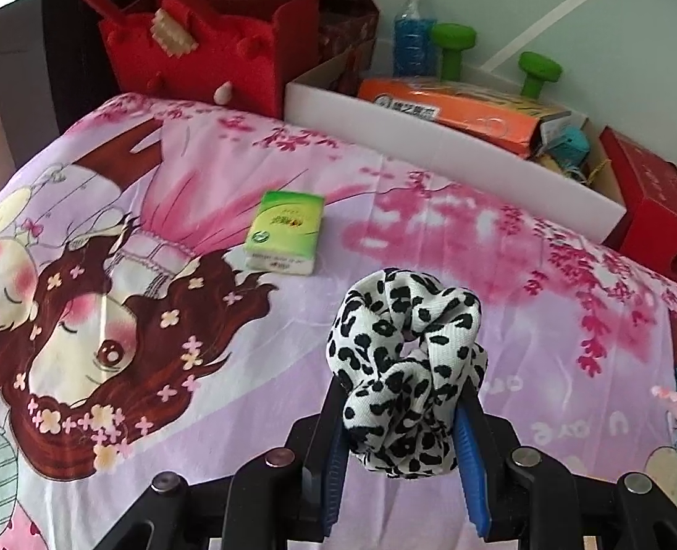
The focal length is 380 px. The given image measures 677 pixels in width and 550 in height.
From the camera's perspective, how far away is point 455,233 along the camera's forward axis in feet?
1.01

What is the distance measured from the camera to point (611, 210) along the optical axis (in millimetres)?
335

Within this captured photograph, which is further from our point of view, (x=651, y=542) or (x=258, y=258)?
(x=258, y=258)

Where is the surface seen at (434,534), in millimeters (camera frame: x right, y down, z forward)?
(44, 134, 158)

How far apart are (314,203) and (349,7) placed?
0.47m

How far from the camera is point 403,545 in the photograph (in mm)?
154

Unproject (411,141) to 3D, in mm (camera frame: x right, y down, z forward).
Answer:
(74, -143, 382)

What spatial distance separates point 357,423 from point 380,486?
11.6cm

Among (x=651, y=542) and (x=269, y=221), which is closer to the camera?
(x=651, y=542)

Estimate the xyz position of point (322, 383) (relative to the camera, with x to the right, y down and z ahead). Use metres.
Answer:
(-0.010, 0.061, 0.210)

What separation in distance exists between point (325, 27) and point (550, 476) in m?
0.53

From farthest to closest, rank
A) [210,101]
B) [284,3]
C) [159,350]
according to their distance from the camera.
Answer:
1. [210,101]
2. [284,3]
3. [159,350]

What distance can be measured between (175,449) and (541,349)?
0.25 m

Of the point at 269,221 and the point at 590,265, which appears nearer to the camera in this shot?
the point at 269,221

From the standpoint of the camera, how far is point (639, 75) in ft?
1.41

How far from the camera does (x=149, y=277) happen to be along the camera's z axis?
24.2 centimetres

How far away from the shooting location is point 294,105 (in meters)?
0.41

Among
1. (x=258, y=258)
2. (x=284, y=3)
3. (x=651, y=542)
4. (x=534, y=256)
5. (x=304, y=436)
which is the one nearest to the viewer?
(x=651, y=542)

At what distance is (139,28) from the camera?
357 mm

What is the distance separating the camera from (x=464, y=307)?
100 millimetres

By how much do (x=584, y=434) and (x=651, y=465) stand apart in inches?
2.89

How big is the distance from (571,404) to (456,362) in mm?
189

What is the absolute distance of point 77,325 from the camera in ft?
0.69
